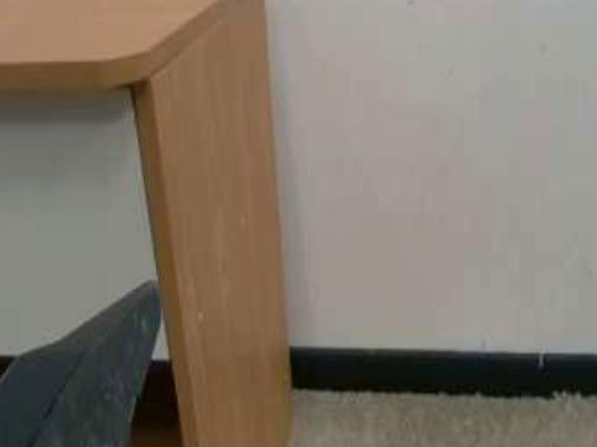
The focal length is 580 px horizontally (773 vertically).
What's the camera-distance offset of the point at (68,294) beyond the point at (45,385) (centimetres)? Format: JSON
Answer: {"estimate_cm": 32.3}
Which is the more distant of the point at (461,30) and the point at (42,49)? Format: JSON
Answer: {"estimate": "point at (461,30)"}
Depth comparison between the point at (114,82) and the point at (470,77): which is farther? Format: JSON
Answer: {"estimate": "point at (470,77)"}
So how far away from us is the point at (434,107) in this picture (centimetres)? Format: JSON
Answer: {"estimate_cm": 68.1}
